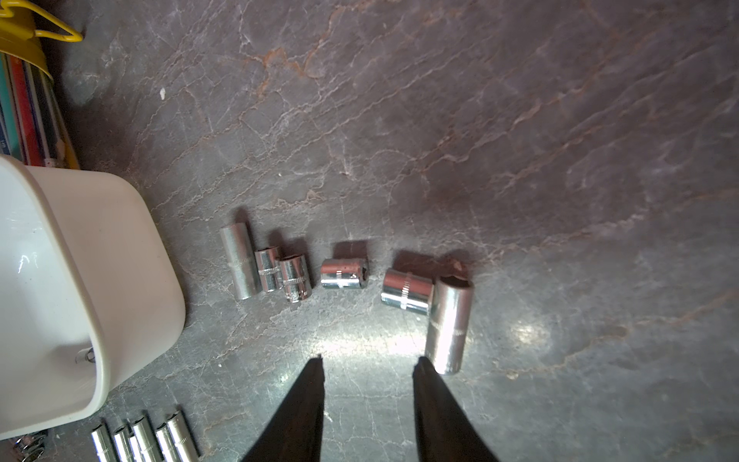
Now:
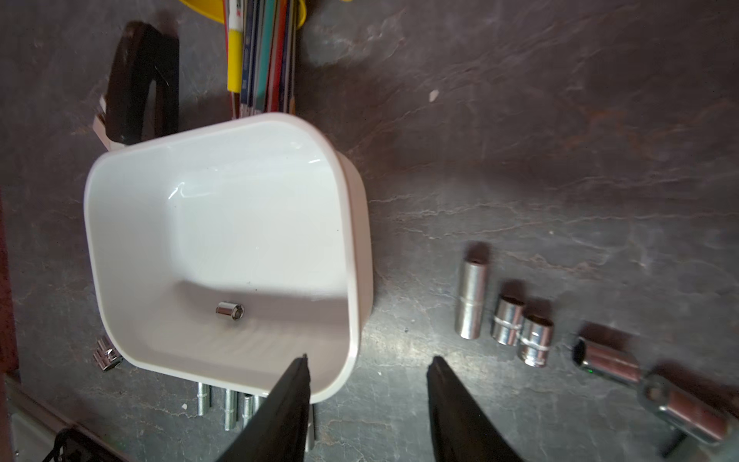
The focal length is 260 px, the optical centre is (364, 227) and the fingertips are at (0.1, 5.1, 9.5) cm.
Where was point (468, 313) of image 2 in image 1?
[240, 275]
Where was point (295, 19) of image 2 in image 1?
[35, 73]
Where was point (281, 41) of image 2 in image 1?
[24, 94]
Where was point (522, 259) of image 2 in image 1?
[271, 208]
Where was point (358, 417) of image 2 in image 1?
[221, 417]
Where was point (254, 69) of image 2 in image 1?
[6, 127]
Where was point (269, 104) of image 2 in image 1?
[27, 152]
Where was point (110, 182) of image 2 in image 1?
out of view
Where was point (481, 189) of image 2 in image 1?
[222, 160]
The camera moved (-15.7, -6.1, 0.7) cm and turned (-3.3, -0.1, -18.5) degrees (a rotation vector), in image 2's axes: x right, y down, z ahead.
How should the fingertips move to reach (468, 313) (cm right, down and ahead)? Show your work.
In image 1: (240, 275)
Lens distortion: small
Corrected for the turn = (240, 275) rotated by (3.3, 0.1, 18.5) degrees = (235, 219)
Parallax in x = 235 - 468 = -233 px
Pixels from centre = 235 - 364 = -129 px
Depth = (focal length * move right - pixels from centre * move ahead) / parallax = (260 * (-15.7) - (-129) * 0.7) / (-233) = (-4082 - (-90.3)) / (-233) = -3991.7 / (-233) = 17.1 cm
Right of the camera ≈ 6.9 cm
Down from the camera ≈ 5.3 cm
From the fingertips = (right, down, depth) - fingertips = (6.9, 5.3, 17.1) - (0.1, 5.1, 9.5) = (6.8, 0.2, 7.6) cm
Between the fingers? no
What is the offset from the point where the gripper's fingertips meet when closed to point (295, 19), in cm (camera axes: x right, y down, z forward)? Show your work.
In image 1: (35, 73)
Lens distortion: small
Corrected for the turn = (35, 73) rotated by (3.3, 0.1, 18.5) degrees = (91, -50)
Parallax in x = 91 - 295 = -204 px
Pixels from centre = 91 - 364 = -273 px
Depth = (focal length * move right - pixels from centre * move ahead) / parallax = (260 * (-15.7) - (-273) * 0.7) / (-204) = (-4082 - (-191.1)) / (-204) = -3890.9 / (-204) = 19.1 cm
Right of the camera ≈ -5.1 cm
Down from the camera ≈ -14.3 cm
From the fingertips = (right, down, depth) - fingertips = (-5.1, -14.3, 19.1) - (0.1, 5.1, 9.5) = (-5.2, -19.4, 9.6) cm
Between the fingers? no
